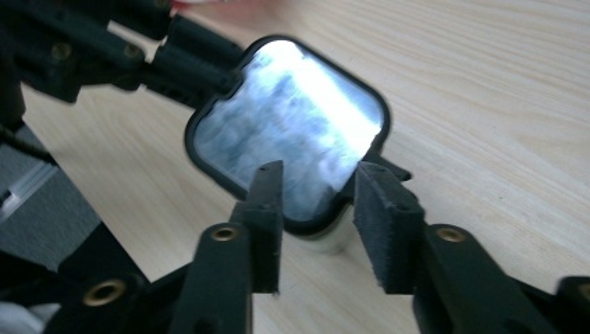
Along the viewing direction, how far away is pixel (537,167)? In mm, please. 196
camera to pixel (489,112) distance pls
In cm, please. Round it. 22
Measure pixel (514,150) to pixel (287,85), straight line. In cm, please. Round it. 17
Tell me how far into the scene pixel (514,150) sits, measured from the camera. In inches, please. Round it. 8
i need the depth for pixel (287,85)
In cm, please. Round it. 14
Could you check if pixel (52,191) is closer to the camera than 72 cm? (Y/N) N
